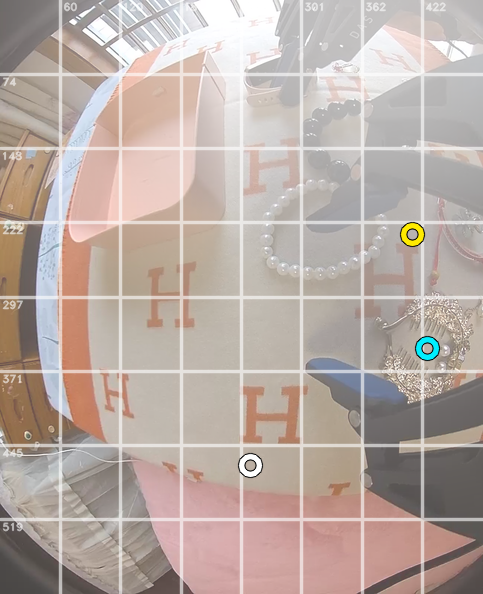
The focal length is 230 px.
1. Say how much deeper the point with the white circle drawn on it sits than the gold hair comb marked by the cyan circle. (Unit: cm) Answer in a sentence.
It's 2.8 cm farther away.
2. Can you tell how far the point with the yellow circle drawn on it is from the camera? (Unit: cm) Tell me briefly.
About 11.6 cm from the camera.
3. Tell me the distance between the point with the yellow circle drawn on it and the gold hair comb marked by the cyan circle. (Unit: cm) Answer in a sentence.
My estimate is 7.4 cm.
